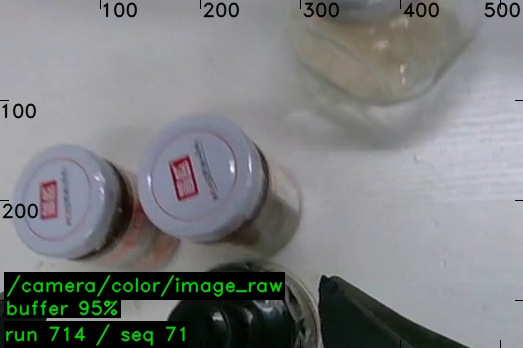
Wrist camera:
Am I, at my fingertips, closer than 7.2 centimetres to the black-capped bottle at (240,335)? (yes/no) Yes.
